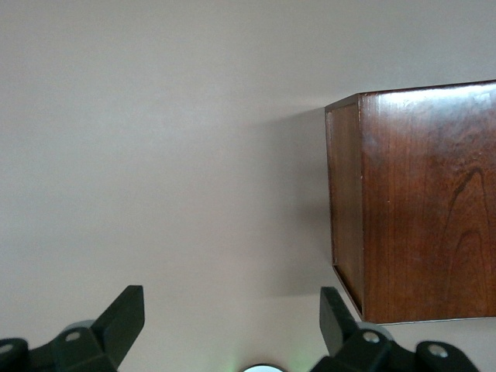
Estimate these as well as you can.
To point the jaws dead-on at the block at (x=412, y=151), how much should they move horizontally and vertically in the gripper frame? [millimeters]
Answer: 231 mm to the right, 92 mm up
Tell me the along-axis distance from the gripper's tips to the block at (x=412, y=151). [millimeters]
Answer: 251 mm
